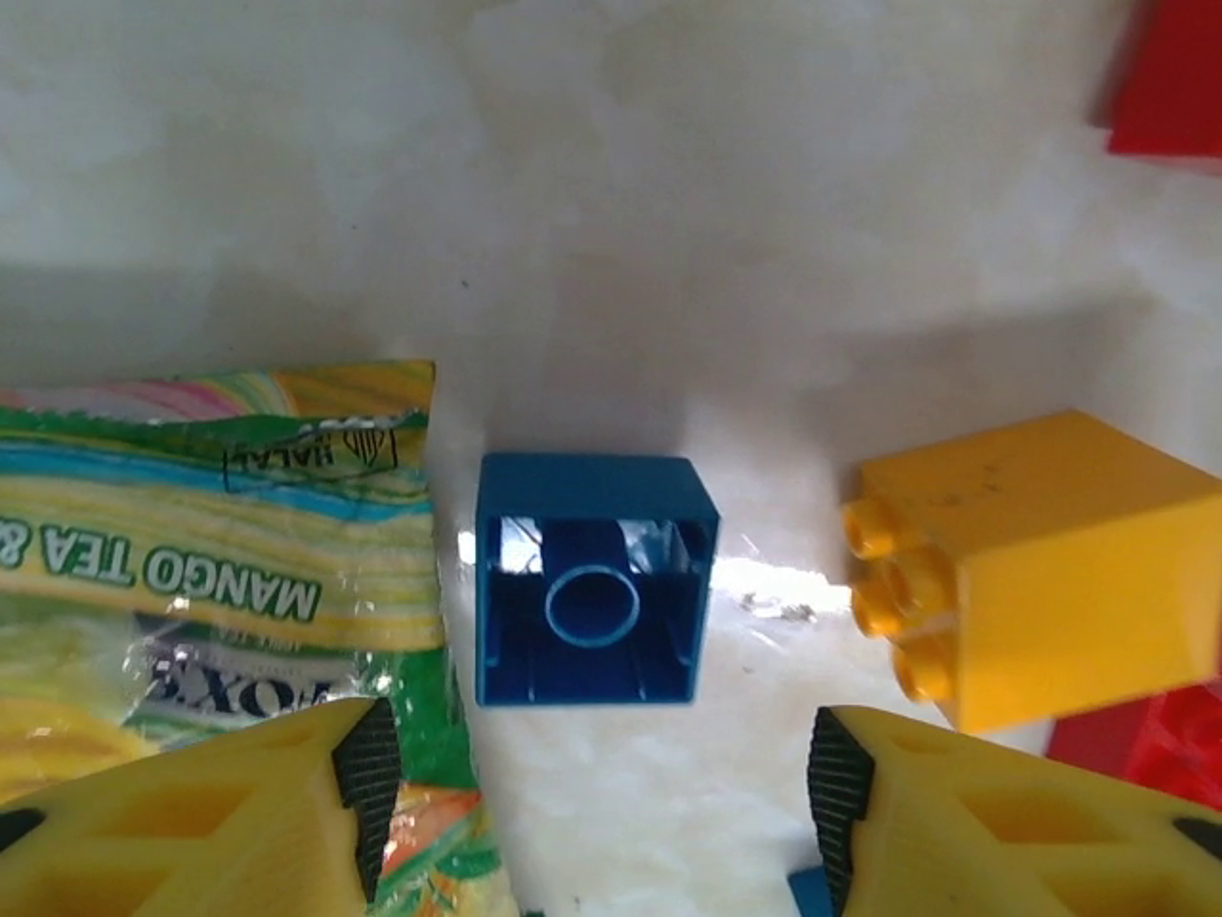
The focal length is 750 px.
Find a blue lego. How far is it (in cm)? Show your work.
Location: (596, 545)
Edge pixels: (597, 455), (597, 702)
Apparent size = 702 - 455 = 247 px
Real size ≈ 3.6 cm
Depth = focal length · real size / apparent size = 750 · 3.6 / 247 = 10.9 cm
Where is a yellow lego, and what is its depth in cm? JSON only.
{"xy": [1041, 577], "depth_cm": 9.8}
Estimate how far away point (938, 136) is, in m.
0.10
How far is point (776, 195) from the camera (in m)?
0.10
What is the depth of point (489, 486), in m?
0.10
